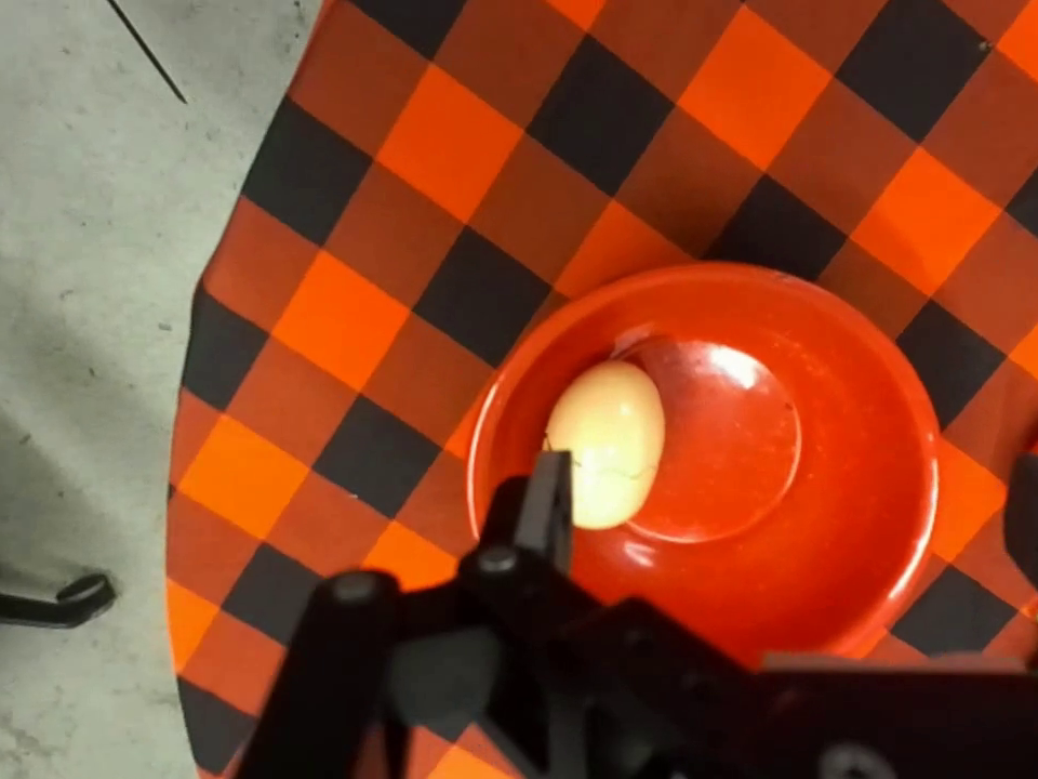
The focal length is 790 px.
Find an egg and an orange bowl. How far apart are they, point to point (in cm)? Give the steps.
Egg: pixel (612, 433), depth ≈ 28.7 cm
Orange bowl: pixel (851, 433), depth ≈ 30.5 cm
Gap across the image ≈ 9.1 cm
Depth gap = 30.5 - 28.7 = 1.8 cm
Distance = √(gap across the image² + depth gap²) = √(9.1² + 1.8²) = 9.3 cm
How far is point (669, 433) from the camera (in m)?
0.327
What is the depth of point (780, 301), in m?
0.265
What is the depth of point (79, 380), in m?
1.131
